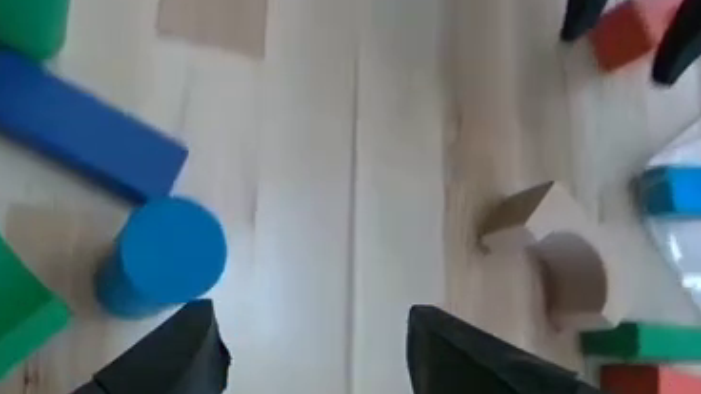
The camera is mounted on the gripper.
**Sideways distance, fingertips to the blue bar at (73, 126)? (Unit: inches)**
Left 2.9 in.

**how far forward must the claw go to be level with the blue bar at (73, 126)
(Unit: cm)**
Approx. 11.3 cm.

